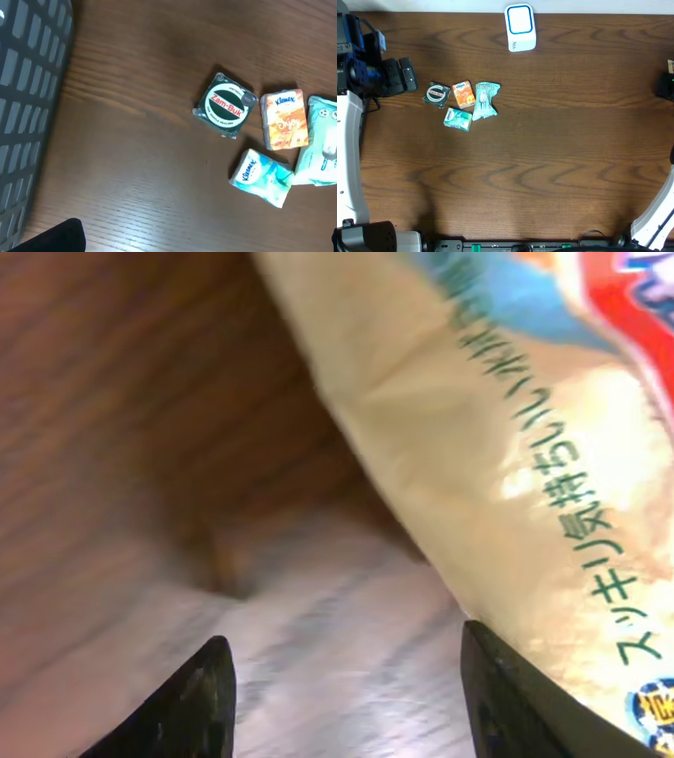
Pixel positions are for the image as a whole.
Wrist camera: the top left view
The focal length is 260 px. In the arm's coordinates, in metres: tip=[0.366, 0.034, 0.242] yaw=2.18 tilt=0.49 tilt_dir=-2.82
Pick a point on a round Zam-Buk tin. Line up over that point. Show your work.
Round Zam-Buk tin: at (225, 106)
Where the gripper would land: (176, 172)
Gap right in the picture ~ 0.058 m
Gap up in the picture ~ 0.084 m
Picture right, in the arm's axes = (cos(yaw), sin(yaw)) = (cos(2.18), sin(2.18)) = (-0.572, 0.820)
Picture up, in the arm's axes = (-sin(yaw), cos(yaw)) = (-0.820, -0.572)
Move = gap right * picture right + gap up * picture up = 0.058 * (-0.572, 0.820) + 0.084 * (-0.820, -0.572) = (-0.102, 0.000) m
Target = tip + move = (0.366, 0.034) + (-0.102, 0.000) = (0.264, 0.034) m
Length of the move = sqrt((-0.102)**2 + 0.000**2) = 0.102 m
Lined up already (within 0.02 m)? 0.102 >= 0.02, so no
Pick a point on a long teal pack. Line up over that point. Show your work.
Long teal pack: at (328, 143)
Where the gripper would land: (176, 172)
Gap right in the picture ~ 0.192 m
Gap up in the picture ~ 0.041 m
Picture right, in the arm's axes = (cos(yaw), sin(yaw)) = (cos(2.18), sin(2.18)) = (-0.572, 0.820)
Picture up, in the arm's axes = (-sin(yaw), cos(yaw)) = (-0.820, -0.572)
Move = gap right * picture right + gap up * picture up = 0.192 * (-0.572, 0.820) + 0.041 * (-0.820, -0.572) = (-0.143, 0.134) m
Target = tip + move = (0.366, 0.034) + (-0.143, 0.134) = (0.223, 0.168) m
Length of the move = sqrt((-0.143)**2 + 0.134**2) = 0.196 m
Lined up already (within 0.02 m)? 0.196 >= 0.02, so no
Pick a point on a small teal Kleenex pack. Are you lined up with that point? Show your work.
Small teal Kleenex pack: at (263, 176)
Where the gripper would land: (176, 172)
Gap right in the picture ~ 0.105 m
Gap up in the picture ~ -0.003 m
Picture right, in the arm's axes = (cos(yaw), sin(yaw)) = (cos(2.18), sin(2.18)) = (-0.572, 0.820)
Picture up, in the arm's axes = (-sin(yaw), cos(yaw)) = (-0.820, -0.572)
Move = gap right * picture right + gap up * picture up = 0.105 * (-0.572, 0.820) + (-0.003) * (-0.820, -0.572) = (-0.058, 0.088) m
Target = tip + move = (0.366, 0.034) + (-0.058, 0.088) = (0.308, 0.122) m
Length of the move = sqrt((-0.058)**2 + 0.088**2) = 0.105 m
Lined up (within 0.02 m)? 0.105 >= 0.02, so no
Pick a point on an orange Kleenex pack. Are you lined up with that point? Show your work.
Orange Kleenex pack: at (284, 119)
Where the gripper would land: (176, 172)
Gap right in the picture ~ 0.134 m
Gap up in the picture ~ 0.070 m
Picture right, in the arm's axes = (cos(yaw), sin(yaw)) = (cos(2.18), sin(2.18)) = (-0.572, 0.820)
Picture up, in the arm's axes = (-sin(yaw), cos(yaw)) = (-0.820, -0.572)
Move = gap right * picture right + gap up * picture up = 0.134 * (-0.572, 0.820) + 0.070 * (-0.820, -0.572) = (-0.134, 0.070) m
Target = tip + move = (0.366, 0.034) + (-0.134, 0.070) = (0.232, 0.104) m
Length of the move = sqrt((-0.134)**2 + 0.070**2) = 0.151 m
Lined up (within 0.02 m)? 0.151 >= 0.02, so no
